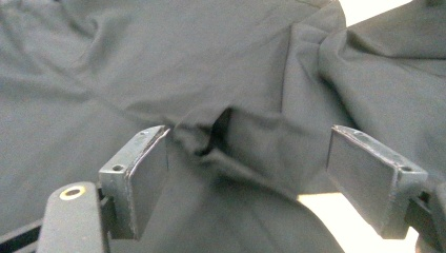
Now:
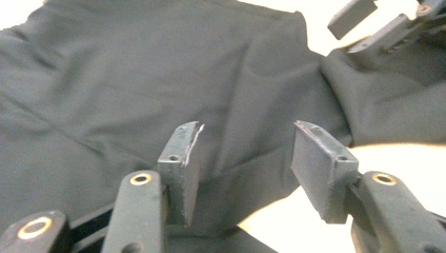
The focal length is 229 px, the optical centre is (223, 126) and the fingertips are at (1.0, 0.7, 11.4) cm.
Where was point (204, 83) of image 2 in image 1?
[244, 65]
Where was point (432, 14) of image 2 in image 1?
out of view
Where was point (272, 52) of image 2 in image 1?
[314, 40]
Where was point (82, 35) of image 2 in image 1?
[117, 3]
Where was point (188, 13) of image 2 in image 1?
out of view
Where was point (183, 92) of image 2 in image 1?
[222, 71]
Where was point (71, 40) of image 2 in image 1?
[105, 7]
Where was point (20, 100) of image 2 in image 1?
[56, 64]
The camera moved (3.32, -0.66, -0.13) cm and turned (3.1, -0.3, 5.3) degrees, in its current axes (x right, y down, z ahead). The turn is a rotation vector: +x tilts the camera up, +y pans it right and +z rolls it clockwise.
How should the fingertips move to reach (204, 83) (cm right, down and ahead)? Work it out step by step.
In image 1: (244, 65)
Lens distortion: small
With the camera's turn undone = (244, 65) rotated by (-3.1, 0.3, -5.3) degrees = (240, 76)
Shift in x = 240 - 204 = 36 px
Pixels from centre = 240 - 223 = 17 px
Depth = (focal length * move right - pixels from centre * move ahead) / shift = (229 * 3.32 - 17 * (-0.13)) / 36 = (760.28 - (-2.21)) / 36 = 762.49 / 36 = 21.2 cm
Right of the camera = (x - centre x) * depth / focal length = (204 - 223) * 21.2 / 229 = -1.8 cm
Down from the camera = (y - centre y) * depth / focal length = (83 - 126) * 21.2 / 229 = -4.0 cm
From the fingertips = (right, down, depth) - fingertips = (-1.8, -4.0, 21.2) - (1.0, 0.7, 11.4) = (-2.8, -4.7, 9.8) cm
Is that point where the fingertips would close? no
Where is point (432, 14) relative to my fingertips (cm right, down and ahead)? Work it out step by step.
In image 1: out of view, so can't triangulate
Estimated depth ~ 15.5 cm
Right of the camera ~ 14.3 cm
Down from the camera ~ -7.6 cm
From the fingertips = (right, down, depth) - fingertips = (14.3, -7.6, 15.5) - (1.0, 0.7, 11.4) = (13.3, -8.3, 4.1) cm
Is that point where the fingertips would close? no
